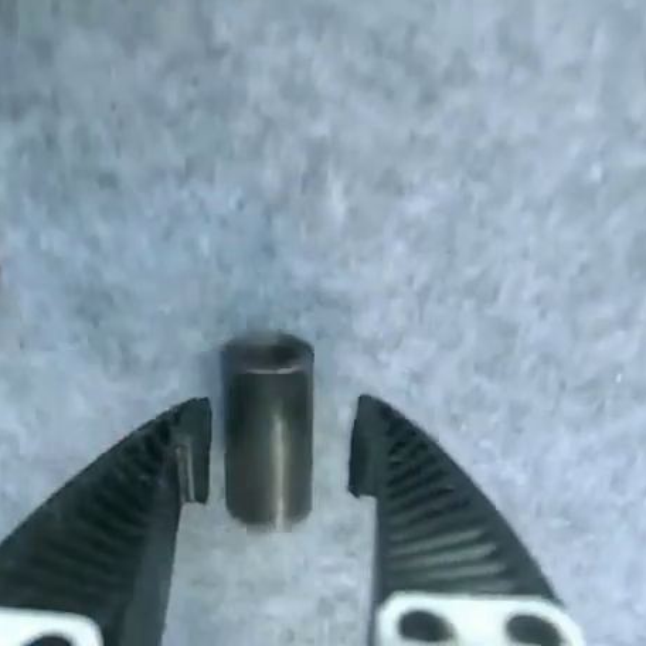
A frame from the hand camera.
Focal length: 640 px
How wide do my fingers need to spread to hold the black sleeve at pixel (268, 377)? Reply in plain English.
The width of the black sleeve at pixel (268, 377) is 0.6 in.
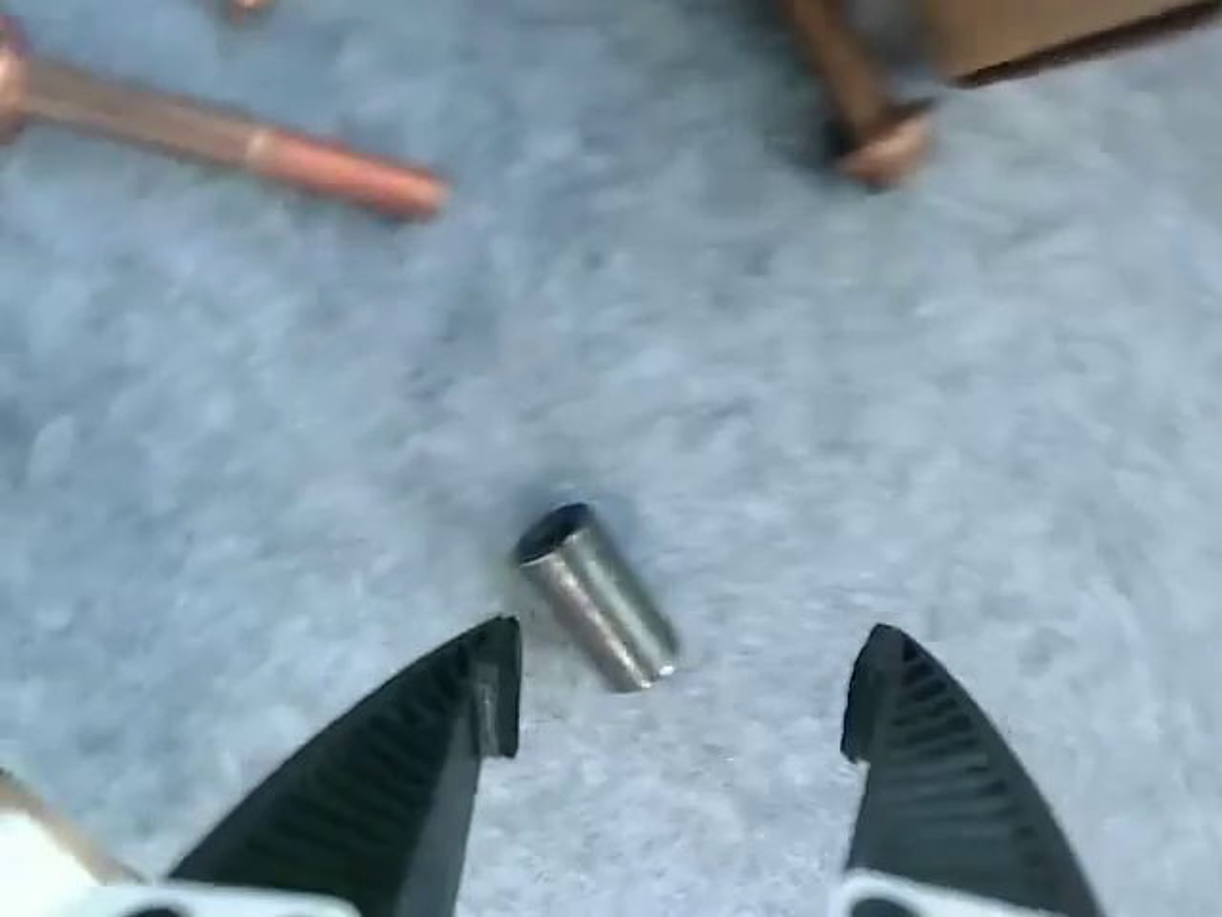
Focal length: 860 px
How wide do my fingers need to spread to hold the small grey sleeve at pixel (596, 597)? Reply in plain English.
The width of the small grey sleeve at pixel (596, 597) is 0.7 in.
